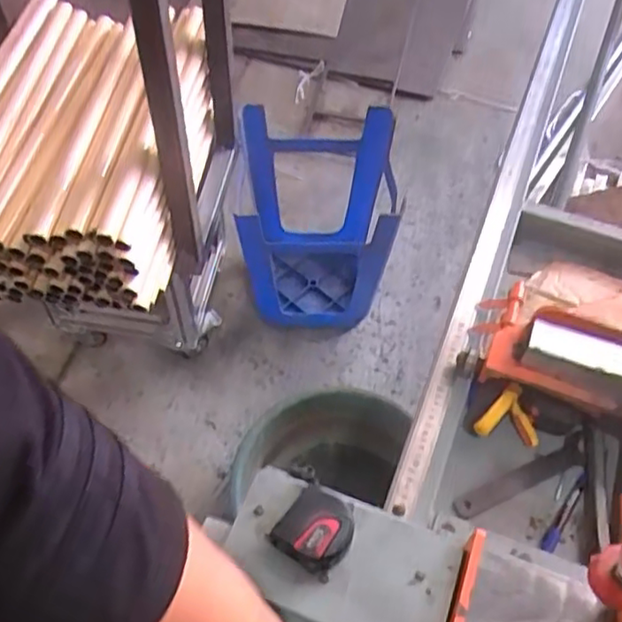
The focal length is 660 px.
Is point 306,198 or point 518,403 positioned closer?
point 518,403

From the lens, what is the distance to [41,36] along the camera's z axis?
122.1 centimetres

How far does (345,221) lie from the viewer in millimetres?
1604

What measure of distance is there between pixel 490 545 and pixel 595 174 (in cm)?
147.0

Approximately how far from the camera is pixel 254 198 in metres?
1.501

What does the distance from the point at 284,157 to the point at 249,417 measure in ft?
2.430

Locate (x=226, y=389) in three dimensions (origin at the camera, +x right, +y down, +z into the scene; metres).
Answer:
(-0.191, 0.177, 1.497)

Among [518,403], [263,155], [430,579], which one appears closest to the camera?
[430,579]

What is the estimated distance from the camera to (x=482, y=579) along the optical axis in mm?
617

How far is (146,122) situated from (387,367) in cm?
78.8

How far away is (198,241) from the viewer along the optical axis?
1.153 metres

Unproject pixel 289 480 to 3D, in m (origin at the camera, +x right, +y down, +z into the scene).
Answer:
(-0.020, 0.163, 0.639)

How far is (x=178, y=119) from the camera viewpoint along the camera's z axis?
3.165 feet

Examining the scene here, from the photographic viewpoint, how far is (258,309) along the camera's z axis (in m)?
1.571

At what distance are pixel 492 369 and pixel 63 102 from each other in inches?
35.80

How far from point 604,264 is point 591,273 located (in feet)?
0.231

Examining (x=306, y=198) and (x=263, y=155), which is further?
(x=306, y=198)

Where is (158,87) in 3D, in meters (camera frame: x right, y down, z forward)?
(-0.212, -0.312, 0.921)

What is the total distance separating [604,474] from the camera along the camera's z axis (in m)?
0.775

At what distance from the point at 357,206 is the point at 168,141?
64.0 centimetres

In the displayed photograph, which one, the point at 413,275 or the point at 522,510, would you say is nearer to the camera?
the point at 522,510

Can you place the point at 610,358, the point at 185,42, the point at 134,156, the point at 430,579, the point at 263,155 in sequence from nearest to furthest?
the point at 430,579 < the point at 610,358 < the point at 134,156 < the point at 185,42 < the point at 263,155

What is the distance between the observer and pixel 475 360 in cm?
78.6
